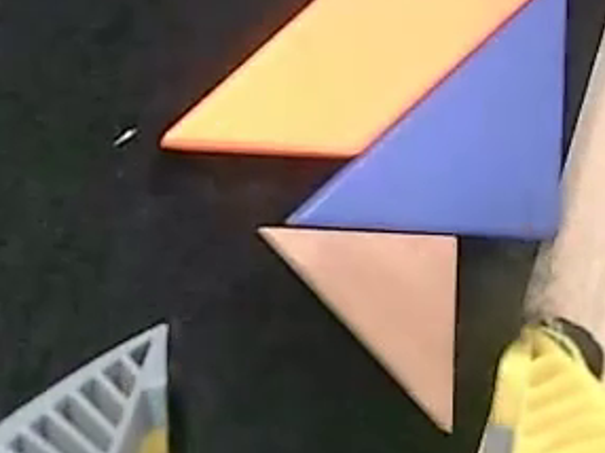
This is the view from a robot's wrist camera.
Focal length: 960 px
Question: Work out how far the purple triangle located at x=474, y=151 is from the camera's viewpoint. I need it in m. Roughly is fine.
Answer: 0.16 m from the camera.

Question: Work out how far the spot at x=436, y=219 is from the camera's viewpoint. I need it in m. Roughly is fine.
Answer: 0.16 m from the camera.

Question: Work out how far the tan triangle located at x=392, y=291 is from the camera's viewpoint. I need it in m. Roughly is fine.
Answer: 0.16 m from the camera.

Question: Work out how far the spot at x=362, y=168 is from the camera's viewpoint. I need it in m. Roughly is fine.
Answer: 0.16 m from the camera.

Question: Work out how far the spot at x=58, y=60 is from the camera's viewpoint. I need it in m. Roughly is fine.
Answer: 0.17 m from the camera.

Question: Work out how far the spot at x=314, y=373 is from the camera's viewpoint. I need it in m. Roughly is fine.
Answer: 0.17 m from the camera.

